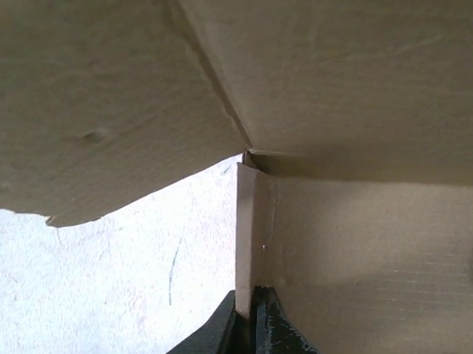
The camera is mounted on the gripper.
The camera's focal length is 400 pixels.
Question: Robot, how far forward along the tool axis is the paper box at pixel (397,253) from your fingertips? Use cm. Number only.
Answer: 2.2

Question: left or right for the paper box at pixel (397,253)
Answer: right

